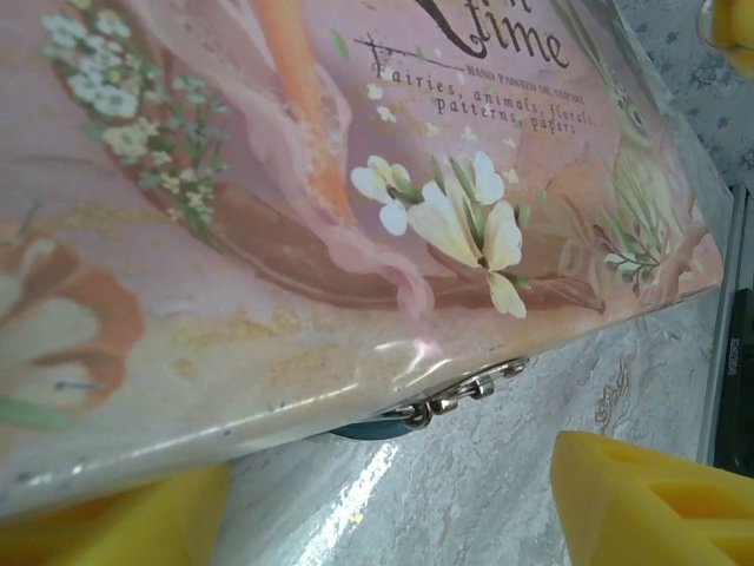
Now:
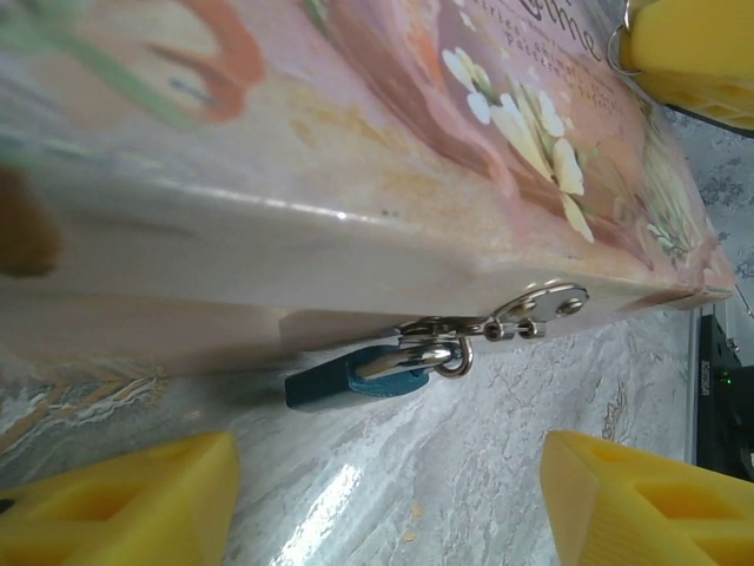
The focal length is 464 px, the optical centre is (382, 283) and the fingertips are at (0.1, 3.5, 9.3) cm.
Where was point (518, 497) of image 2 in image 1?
[487, 480]
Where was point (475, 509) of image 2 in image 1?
[434, 493]
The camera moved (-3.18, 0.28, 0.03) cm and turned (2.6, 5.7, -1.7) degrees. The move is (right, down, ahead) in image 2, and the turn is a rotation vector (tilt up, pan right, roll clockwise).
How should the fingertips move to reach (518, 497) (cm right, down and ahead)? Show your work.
In image 1: (487, 480)
Lens distortion: small
With the camera's turn undone = (487, 480) rotated by (-2.6, -5.7, 1.7) degrees = (435, 504)
Disparity in x = 435 - 518 = -83 px
Pixels from centre = 435 - 382 = 53 px
Depth = (focal length * move right - pixels from centre * move ahead) / disparity = (464 * (-3.18) - 53 * 0.03) / (-83) = (-1475.52 - 1.59) / (-83) = -1477.11 / (-83) = 17.8 cm
Right of the camera = (x - centre x) * depth / focal length = (518 - 382) * 17.8 / 464 = 5.2 cm
Down from the camera = (y - centre y) * depth / focal length = (497 - 283) * 17.8 / 464 = 8.2 cm
From the fingertips = (right, down, depth) - fingertips = (5.2, 8.2, 17.8) - (0.1, 3.5, 9.3) = (5.1, 4.7, 8.5) cm
Between the fingers? no
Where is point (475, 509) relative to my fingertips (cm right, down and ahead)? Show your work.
In image 1: (434, 493)
Lens distortion: small
With the camera's turn undone = (434, 493) rotated by (-2.6, -5.7, 1.7) degrees = (382, 518)
Disparity in x = 382 - 475 = -93 px
Pixels from centre = 382 - 382 = 0 px
Depth = (focal length * move right - pixels from centre * move ahead) / disparity = (464 * (-3.18) - 0 * 0.03) / (-93) = (-1475.52 - 0) / (-93) = -1475.52 / (-93) = 15.9 cm
Right of the camera = (x - centre x) * depth / focal length = (475 - 382) * 15.9 / 464 = 3.2 cm
Down from the camera = (y - centre y) * depth / focal length = (509 - 283) * 15.9 / 464 = 7.7 cm
From the fingertips = (right, down, depth) - fingertips = (3.2, 7.7, 15.9) - (0.1, 3.5, 9.3) = (3.1, 4.2, 6.6) cm
Between the fingers? no
